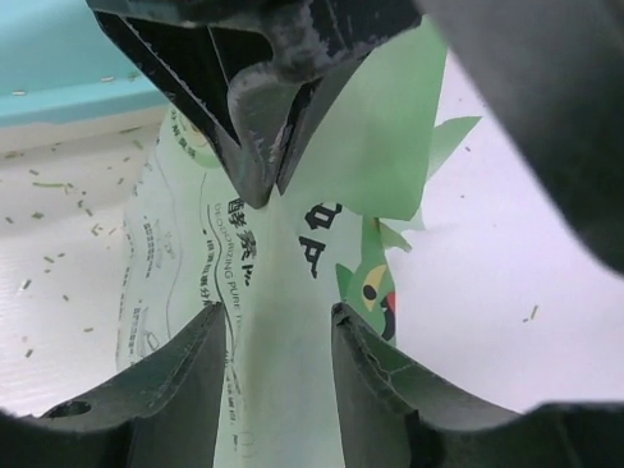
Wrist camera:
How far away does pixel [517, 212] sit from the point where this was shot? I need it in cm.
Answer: Its depth is about 48.4 centimeters.
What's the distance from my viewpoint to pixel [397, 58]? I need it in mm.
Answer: Depth: 183 millimeters.
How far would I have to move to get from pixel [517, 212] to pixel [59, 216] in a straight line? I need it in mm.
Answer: They're about 397 millimeters apart.
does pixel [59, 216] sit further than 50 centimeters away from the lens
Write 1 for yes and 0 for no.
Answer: 0
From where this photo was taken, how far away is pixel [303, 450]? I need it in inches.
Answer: The depth is 6.2 inches.
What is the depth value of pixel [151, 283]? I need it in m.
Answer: Roughly 0.235 meters from the viewpoint.
